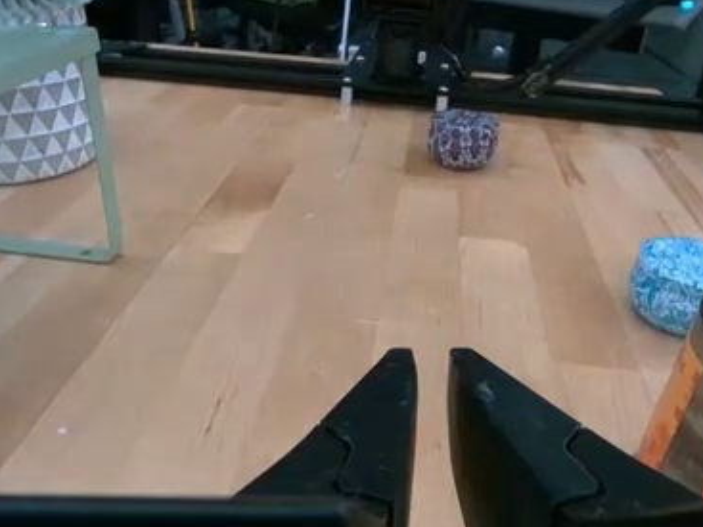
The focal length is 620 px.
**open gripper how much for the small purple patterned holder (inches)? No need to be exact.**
~2 inches

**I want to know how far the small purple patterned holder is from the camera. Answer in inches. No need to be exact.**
~21 inches

